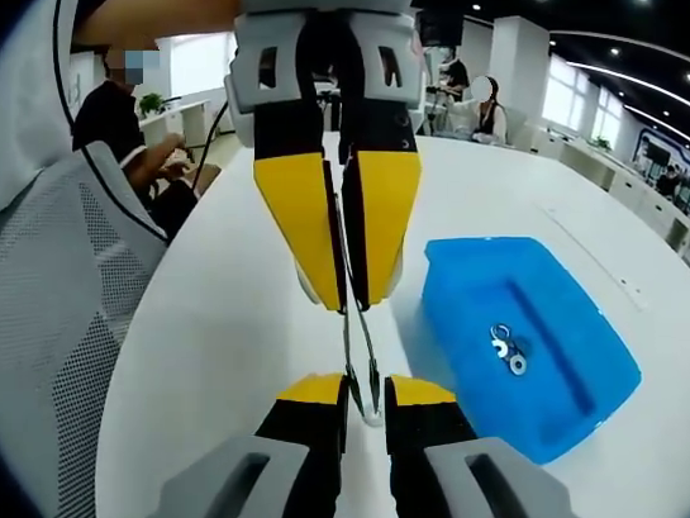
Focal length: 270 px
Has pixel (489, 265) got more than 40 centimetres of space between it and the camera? no
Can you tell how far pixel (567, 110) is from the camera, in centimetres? 315.3
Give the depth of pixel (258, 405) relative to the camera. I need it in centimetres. 14.1
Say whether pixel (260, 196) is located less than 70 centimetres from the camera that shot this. yes
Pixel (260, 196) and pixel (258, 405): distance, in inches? 11.4
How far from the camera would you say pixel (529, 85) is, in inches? 107.4
